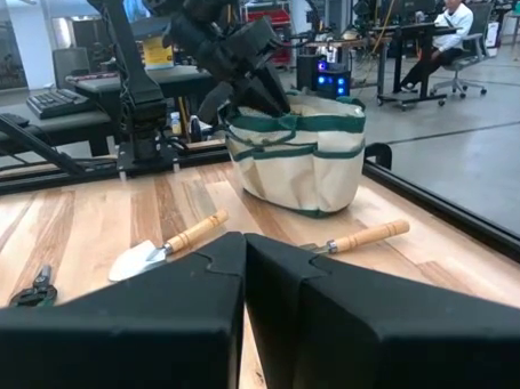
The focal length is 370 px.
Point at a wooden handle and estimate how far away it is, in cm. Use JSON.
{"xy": [183, 240], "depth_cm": 46.8}
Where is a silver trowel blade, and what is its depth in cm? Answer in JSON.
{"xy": [133, 264], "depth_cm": 43.7}
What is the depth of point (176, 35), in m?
0.51
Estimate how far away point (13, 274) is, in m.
0.45
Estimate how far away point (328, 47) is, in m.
4.46
